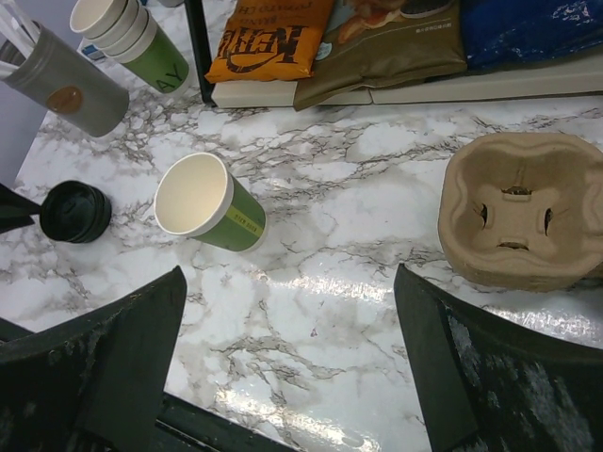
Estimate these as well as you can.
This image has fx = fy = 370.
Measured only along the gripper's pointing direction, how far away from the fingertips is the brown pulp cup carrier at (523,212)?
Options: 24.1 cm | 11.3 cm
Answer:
11.3 cm
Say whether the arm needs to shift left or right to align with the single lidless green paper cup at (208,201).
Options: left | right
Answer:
left
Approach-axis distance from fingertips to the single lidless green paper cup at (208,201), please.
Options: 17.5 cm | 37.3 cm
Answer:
17.5 cm
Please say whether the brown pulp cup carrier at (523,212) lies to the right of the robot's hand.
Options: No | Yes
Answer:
Yes
